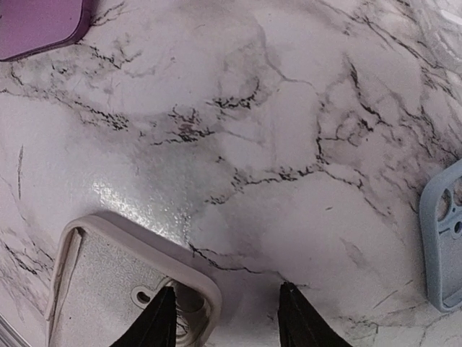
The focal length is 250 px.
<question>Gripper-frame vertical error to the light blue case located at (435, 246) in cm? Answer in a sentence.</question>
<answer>Move 2.4 centimeters up.</answer>
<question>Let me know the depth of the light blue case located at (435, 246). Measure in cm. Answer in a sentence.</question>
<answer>It's about 7.9 centimeters away.</answer>
